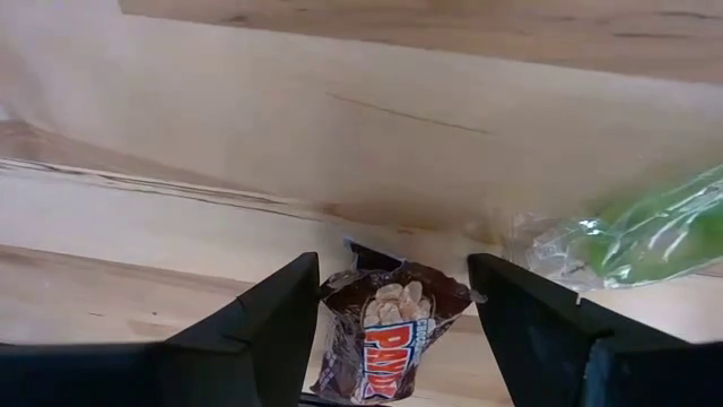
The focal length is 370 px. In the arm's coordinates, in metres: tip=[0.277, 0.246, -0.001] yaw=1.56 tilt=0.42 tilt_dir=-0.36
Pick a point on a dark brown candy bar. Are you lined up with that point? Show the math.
Dark brown candy bar: at (390, 328)
Spot straight below the gripper: (404, 266)
Gap right in the picture ≈ -0.002 m
Gap up in the picture ≈ 0.006 m, ignoring height (the point only appears below the landing spot because of the viewpoint)
Picture right, in the arm's axes = (cos(yaw), sin(yaw)) = (cos(1.56), sin(1.56)) = (0.011, 1.000)
Picture up, in the arm's axes = (-sin(yaw), cos(yaw)) = (-1.000, 0.011)
Move = gap right * picture right + gap up * picture up = -0.002 * (0.011, 1.000) + 0.006 * (-1.000, 0.011) = (-0.006, -0.002) m
New position = tip + move = (0.277, 0.246) + (-0.006, -0.002) = (0.271, 0.244) m
Length of the move = sqrt((-0.006)^2 + (-0.002)^2) = 0.006 m
Lined up (within 0.02 m)? 0.006 < 0.02, so yes
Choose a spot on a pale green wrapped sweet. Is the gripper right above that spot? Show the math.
Pale green wrapped sweet: at (633, 237)
Spot straight below the gripper: (404, 266)
Gap right in the picture ≈ 0.059 m
Gap up in the picture ≈ 0.017 m
Picture right, in the arm's axes = (cos(yaw), sin(yaw)) = (cos(1.56), sin(1.56)) = (0.011, 1.000)
Picture up, in the arm's axes = (-sin(yaw), cos(yaw)) = (-1.000, 0.011)
Move = gap right * picture right + gap up * picture up = 0.059 * (0.011, 1.000) + 0.017 * (-1.000, 0.011) = (-0.016, 0.059) m
New position = tip + move = (0.277, 0.246) + (-0.016, 0.059) = (0.261, 0.305) m
Length of the move = sqrt((-0.016)^2 + 0.059^2) = 0.061 m
Lined up (within 0.02 m)? 0.061 >= 0.02, so no
